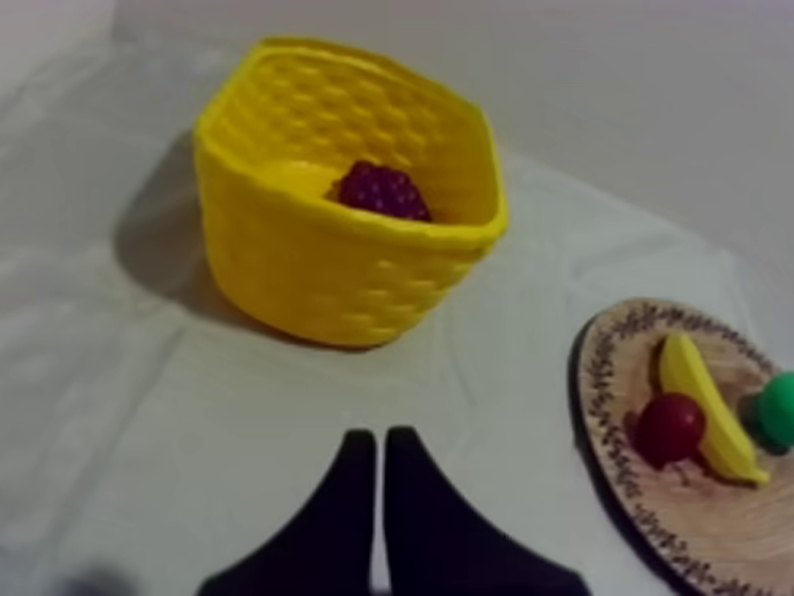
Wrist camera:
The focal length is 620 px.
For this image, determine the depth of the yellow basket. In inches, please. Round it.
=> Roughly 13 in.
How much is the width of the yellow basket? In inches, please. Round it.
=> Roughly 7 in.
